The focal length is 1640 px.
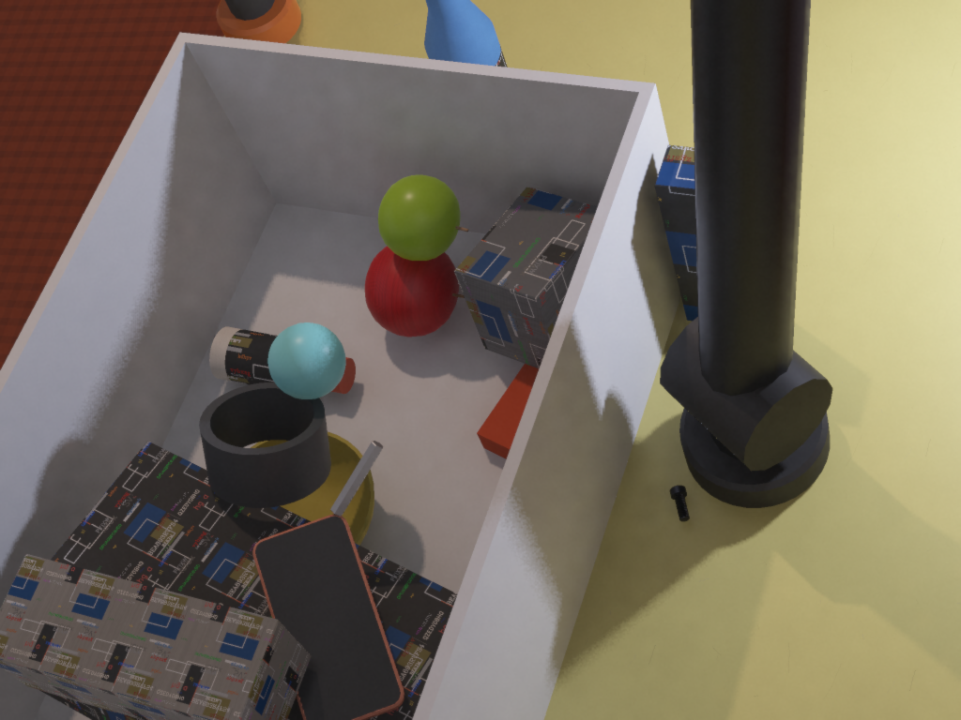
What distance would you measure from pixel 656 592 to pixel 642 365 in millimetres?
177

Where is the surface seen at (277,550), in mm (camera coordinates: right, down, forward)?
(-141, 133, 1138)

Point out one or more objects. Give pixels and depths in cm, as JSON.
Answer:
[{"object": "box", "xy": [525, 273], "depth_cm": 123.8}]

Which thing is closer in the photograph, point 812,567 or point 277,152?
point 812,567

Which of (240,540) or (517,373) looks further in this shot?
(517,373)

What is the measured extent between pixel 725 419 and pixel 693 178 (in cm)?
17.4

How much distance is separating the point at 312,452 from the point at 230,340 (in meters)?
0.218

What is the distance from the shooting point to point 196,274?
138.3 centimetres

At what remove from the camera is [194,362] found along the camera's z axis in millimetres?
1404

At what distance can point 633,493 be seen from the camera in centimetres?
125.5

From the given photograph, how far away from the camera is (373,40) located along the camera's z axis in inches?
61.86

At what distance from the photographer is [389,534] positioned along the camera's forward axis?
1.282m

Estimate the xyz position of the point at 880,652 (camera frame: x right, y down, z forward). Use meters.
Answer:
(0.280, 0.205, 1.145)

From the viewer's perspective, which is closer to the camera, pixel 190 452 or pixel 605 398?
pixel 605 398

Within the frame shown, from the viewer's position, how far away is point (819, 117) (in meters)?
1.399

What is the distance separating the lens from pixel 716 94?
35.93 inches

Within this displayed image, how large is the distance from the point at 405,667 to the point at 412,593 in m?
0.057

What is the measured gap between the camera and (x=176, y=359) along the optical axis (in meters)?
1.377
